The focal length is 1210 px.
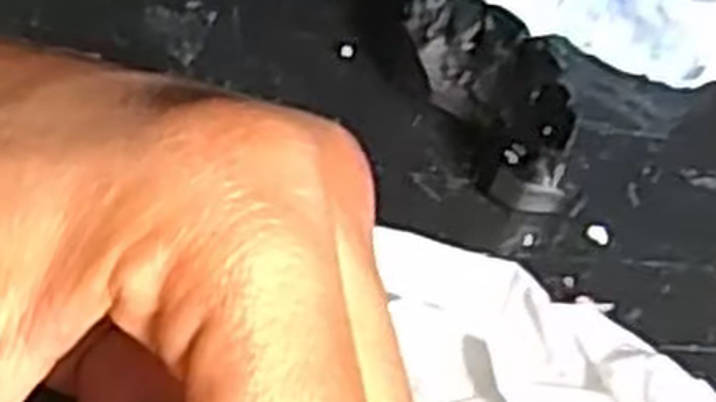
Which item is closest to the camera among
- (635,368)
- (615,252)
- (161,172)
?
(161,172)

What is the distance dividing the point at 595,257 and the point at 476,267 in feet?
0.107

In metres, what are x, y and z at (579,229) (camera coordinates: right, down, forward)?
(0.042, 0.006, 0.238)

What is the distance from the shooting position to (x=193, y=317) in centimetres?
13.8

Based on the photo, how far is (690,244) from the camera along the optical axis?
24.0 centimetres

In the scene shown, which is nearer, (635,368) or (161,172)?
(161,172)

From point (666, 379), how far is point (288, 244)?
85 mm

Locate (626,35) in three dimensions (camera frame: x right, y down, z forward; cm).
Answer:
(5.2, -3.2, 25.0)

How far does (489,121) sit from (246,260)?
11.0 centimetres

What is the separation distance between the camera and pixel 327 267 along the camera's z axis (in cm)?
14.2

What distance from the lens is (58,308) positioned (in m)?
0.142

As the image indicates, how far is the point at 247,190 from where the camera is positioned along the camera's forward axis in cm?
13.9

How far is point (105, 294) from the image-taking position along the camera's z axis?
5.54 inches

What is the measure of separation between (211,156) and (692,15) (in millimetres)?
133

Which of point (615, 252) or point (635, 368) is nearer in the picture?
point (635, 368)

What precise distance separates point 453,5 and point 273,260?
107 mm

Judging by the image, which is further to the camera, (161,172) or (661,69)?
(661,69)

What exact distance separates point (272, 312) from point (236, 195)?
0.014 meters

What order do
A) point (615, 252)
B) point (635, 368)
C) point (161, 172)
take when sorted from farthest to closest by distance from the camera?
point (615, 252)
point (635, 368)
point (161, 172)

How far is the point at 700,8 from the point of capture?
0.241 m

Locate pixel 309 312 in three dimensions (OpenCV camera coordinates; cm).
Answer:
(-0.6, 1.3, 13.9)

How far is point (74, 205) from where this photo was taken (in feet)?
0.461

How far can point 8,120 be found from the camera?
0.481 feet
